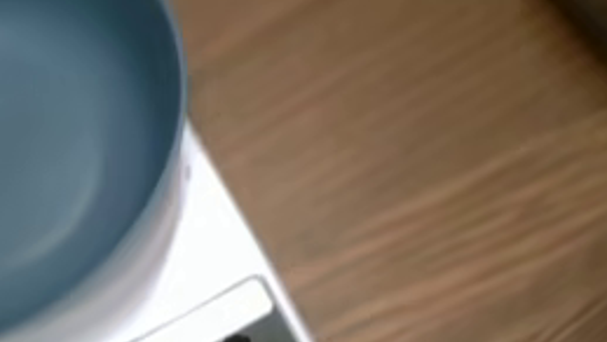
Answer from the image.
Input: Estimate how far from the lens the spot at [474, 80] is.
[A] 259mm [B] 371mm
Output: [B] 371mm
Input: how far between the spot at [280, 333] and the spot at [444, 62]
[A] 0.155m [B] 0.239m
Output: [A] 0.155m
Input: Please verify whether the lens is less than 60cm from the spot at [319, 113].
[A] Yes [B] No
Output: [A] Yes
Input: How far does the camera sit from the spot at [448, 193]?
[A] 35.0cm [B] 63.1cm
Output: [A] 35.0cm
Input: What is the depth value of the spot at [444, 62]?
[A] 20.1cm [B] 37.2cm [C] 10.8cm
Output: [B] 37.2cm
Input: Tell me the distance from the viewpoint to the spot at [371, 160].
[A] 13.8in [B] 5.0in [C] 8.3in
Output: [A] 13.8in
